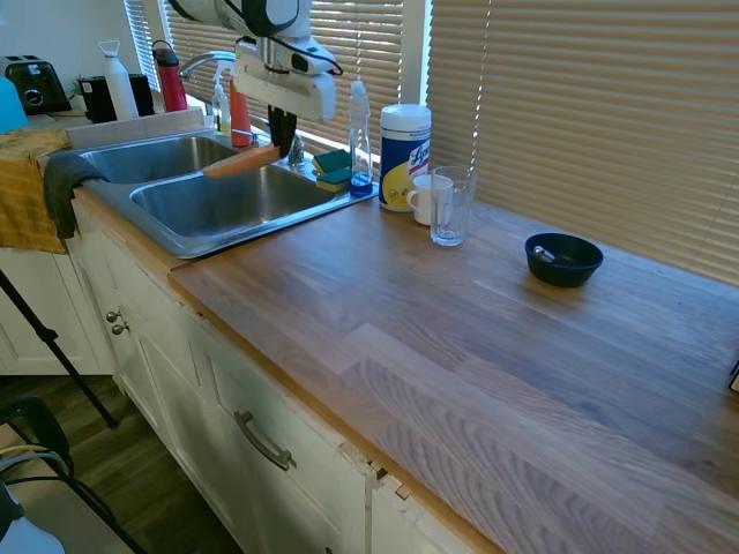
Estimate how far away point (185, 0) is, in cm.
62.3
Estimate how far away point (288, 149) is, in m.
0.848
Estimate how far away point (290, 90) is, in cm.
75.4
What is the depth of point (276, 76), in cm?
75.8
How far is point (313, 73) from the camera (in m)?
0.700
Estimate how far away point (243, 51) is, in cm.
76.5
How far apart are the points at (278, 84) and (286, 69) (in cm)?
3.5
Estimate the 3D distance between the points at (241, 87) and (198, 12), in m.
0.176
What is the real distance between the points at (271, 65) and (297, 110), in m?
0.078
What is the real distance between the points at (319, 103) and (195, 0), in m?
0.216
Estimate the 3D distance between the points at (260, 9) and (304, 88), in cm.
15.7
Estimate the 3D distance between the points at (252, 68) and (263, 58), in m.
0.066
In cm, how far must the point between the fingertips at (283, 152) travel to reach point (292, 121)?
7.1
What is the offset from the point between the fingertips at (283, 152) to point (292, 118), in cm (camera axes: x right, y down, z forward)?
2.7, -4.5, -5.8
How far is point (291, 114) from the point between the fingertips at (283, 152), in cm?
8.8
